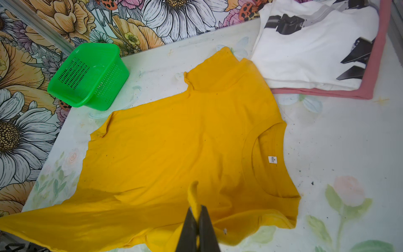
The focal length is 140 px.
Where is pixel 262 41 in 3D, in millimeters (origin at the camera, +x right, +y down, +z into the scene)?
(164, -215, 352)

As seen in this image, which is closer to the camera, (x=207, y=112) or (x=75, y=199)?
(x=207, y=112)

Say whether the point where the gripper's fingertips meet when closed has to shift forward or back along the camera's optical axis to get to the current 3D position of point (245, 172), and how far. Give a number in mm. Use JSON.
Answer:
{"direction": "forward", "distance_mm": 209}

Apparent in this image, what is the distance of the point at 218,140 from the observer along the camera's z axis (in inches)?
13.88

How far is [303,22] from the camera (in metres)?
0.323

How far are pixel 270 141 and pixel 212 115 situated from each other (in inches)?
6.15

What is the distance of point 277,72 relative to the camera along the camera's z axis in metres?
0.322

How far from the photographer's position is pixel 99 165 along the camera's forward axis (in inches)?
18.57

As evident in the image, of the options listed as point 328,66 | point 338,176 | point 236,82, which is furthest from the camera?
point 236,82

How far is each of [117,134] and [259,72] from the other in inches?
18.95

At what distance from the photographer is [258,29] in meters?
0.439

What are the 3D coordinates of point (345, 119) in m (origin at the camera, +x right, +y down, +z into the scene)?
(0.291, -0.027, 0.277)

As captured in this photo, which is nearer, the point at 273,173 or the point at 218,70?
the point at 273,173

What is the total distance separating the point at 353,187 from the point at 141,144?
1.597ft

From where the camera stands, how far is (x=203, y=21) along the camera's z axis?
521 mm

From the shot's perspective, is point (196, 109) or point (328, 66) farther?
point (196, 109)

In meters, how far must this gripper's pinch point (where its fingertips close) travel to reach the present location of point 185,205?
0.255

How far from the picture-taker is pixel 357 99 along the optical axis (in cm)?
28.1

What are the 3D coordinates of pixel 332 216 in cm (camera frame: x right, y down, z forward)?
(22.7, 13.0, 23.5)

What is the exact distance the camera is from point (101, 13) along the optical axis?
55.6 centimetres

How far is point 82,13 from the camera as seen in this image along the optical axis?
1.851ft

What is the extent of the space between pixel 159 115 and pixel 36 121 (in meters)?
0.602

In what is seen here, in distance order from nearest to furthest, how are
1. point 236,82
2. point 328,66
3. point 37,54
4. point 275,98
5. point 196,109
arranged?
point 328,66, point 275,98, point 236,82, point 196,109, point 37,54

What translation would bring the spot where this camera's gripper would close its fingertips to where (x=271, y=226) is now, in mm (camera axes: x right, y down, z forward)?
(137, 109, 164)

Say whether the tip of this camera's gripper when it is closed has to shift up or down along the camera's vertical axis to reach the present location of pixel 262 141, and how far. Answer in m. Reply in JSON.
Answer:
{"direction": "up", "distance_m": 0.033}

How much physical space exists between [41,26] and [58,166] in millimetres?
581

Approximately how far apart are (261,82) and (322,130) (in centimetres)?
15.4
